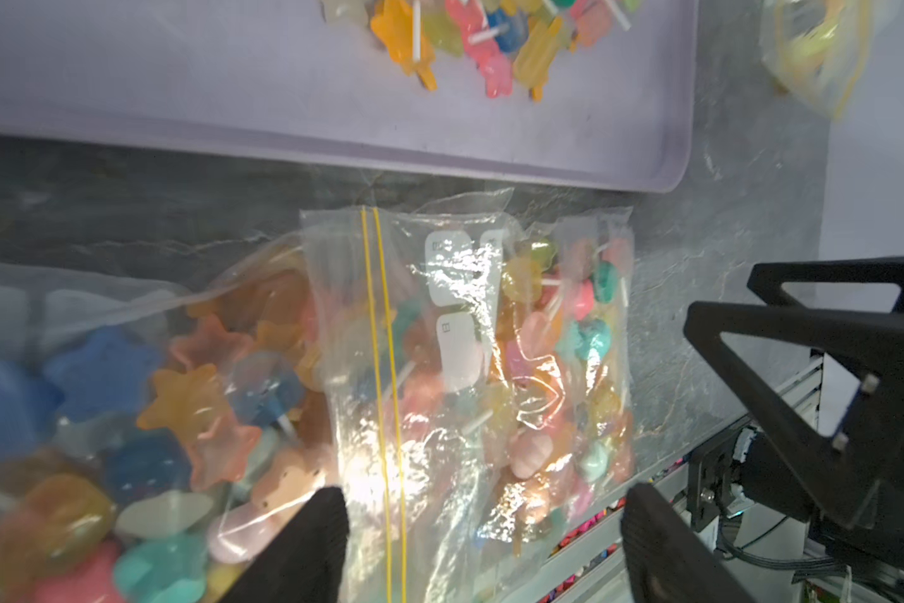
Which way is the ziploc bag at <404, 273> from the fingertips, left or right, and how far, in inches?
0.9 inches to the left
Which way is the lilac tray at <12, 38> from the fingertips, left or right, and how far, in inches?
4.4 inches to the left
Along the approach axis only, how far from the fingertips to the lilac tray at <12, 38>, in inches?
2.1 inches
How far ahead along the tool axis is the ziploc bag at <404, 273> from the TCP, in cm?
7.0 centimetres
